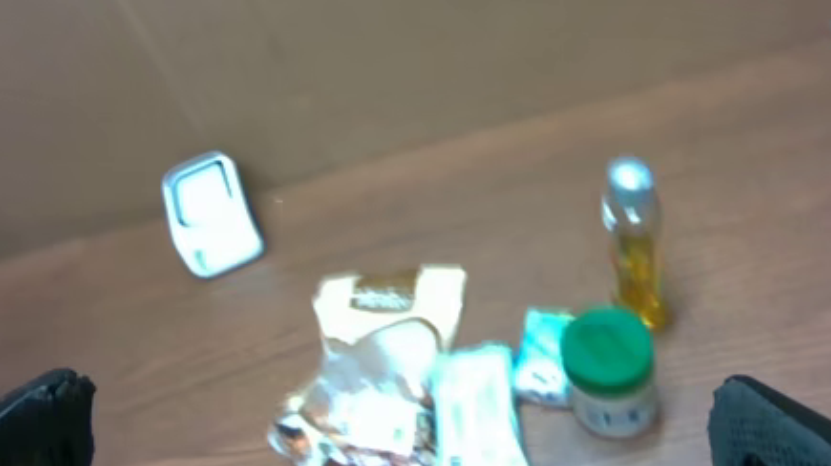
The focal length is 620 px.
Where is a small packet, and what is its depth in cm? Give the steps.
Position in the image: (541, 382)
Opposite edges: (540, 403), (544, 309)
Span in pixels = sqrt((544 - 540)^2 + (403 - 309)^2) = 94 px
True span: about 8.0 cm
Depth = focal length * true span / span in pixels = 620 * 8.0 / 94 = 52.8 cm
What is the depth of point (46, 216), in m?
0.887
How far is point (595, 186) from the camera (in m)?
0.684
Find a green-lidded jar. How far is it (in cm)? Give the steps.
Position in the image: (604, 342)
Opposite edges: (605, 307), (612, 435)
Span in pixels = sqrt((612 - 605)^2 + (435 - 307)^2) = 128 px
True span: about 9.6 cm
Depth = focal length * true span / span in pixels = 620 * 9.6 / 128 = 46.5 cm
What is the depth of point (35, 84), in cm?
75.2
